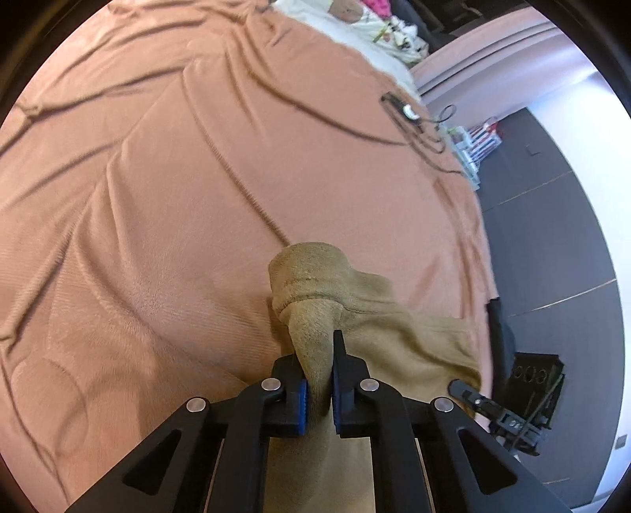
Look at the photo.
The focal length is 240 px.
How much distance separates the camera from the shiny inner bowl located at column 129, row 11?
I don't see any shiny inner bowl in this image.

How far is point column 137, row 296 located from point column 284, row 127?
about 0.206 m

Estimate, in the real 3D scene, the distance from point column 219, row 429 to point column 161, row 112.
about 0.218 m

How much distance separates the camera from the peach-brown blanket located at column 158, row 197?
about 0.124 m

